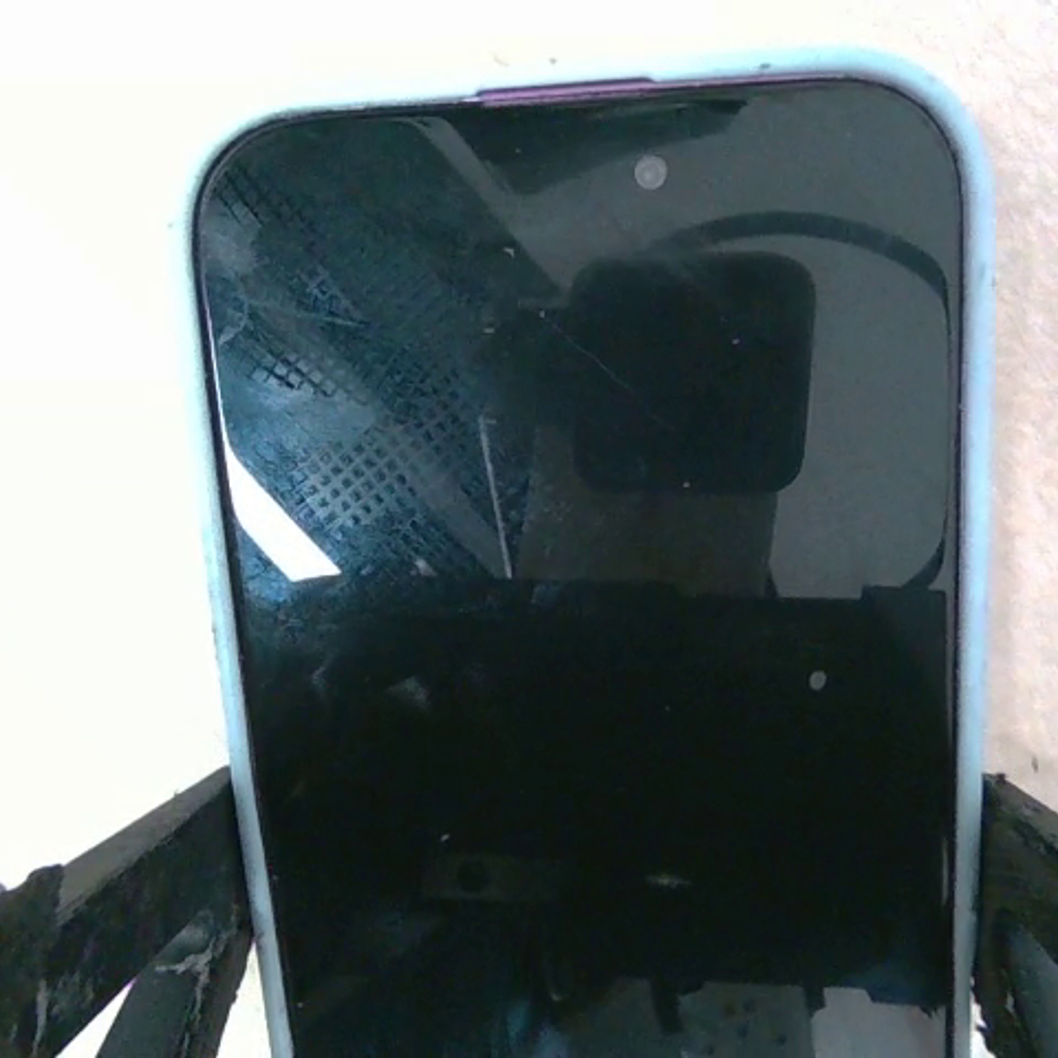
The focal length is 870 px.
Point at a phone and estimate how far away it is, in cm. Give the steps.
Position in the image: (596, 424)
Edge pixels: (214, 558), (983, 555)
Size in pixels = √((983 − 214)² + (558 − 555)²) = 769 px
Physical size ≈ 7.3 cm
Depth = focal length × physical size / size in pixels = 870 × 7.3 / 769 = 8.3 cm
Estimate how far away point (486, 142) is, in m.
0.077
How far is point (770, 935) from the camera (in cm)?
8.7
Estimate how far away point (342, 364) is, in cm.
8.0
